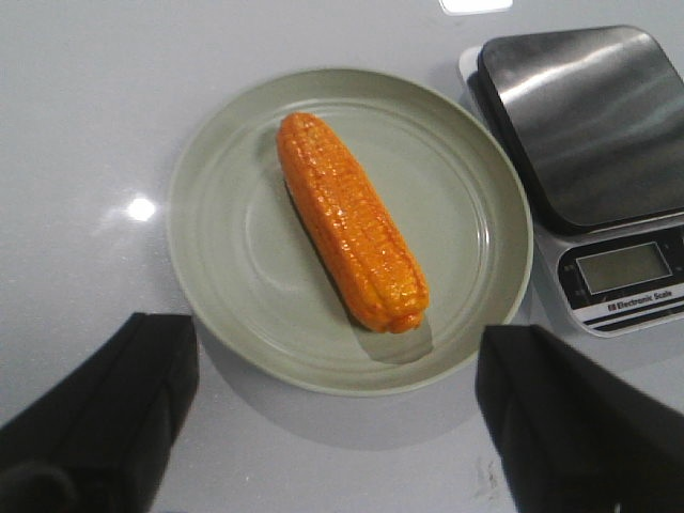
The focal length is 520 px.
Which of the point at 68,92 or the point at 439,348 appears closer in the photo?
the point at 439,348

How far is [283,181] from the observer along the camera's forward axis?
311 millimetres

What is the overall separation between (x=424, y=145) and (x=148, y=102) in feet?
0.580

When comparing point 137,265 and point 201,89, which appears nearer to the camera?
point 137,265

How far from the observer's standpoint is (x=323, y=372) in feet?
0.834

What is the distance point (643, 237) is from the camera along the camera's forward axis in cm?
30.8

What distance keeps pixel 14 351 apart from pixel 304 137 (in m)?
0.180

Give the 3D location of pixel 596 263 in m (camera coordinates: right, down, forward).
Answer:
(0.143, 0.017, 0.296)

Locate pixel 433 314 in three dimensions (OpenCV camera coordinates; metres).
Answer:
(0.049, 0.045, 0.286)

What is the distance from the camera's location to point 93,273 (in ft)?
0.917

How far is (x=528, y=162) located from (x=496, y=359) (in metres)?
0.232

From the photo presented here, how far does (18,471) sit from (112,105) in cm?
30.0

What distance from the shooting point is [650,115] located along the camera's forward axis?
1.095ft

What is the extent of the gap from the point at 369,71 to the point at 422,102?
0.039 meters

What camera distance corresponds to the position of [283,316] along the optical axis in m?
0.276

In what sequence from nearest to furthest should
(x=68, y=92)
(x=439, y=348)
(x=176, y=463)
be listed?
(x=176, y=463)
(x=439, y=348)
(x=68, y=92)

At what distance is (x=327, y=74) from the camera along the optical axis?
0.327 m

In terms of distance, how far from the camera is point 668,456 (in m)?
0.065

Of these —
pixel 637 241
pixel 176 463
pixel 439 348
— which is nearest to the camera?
pixel 176 463

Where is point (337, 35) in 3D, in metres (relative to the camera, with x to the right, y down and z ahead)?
(-0.004, -0.142, 0.379)

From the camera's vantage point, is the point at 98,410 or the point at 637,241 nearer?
the point at 98,410

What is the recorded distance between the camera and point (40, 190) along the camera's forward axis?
0.296 meters

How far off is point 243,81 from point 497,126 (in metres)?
0.167
